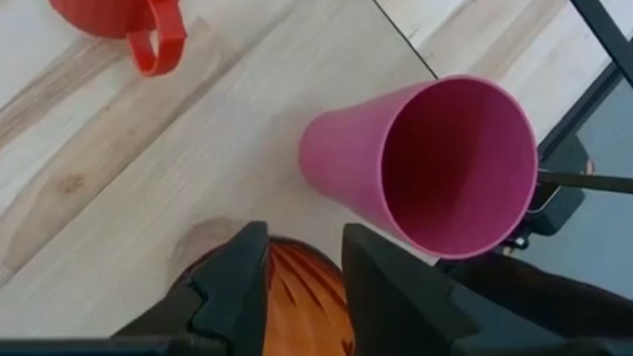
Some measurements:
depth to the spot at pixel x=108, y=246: 11.3 in
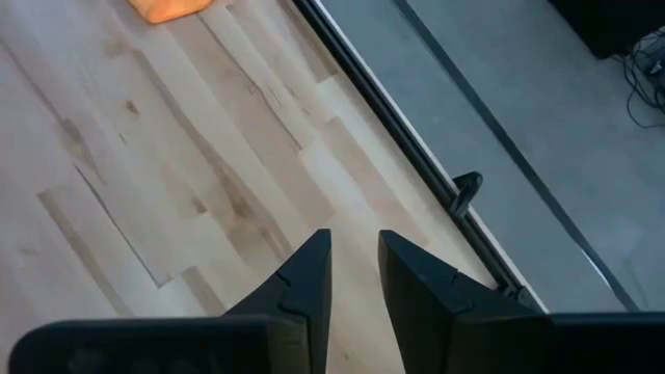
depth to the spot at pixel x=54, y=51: 15.6 in
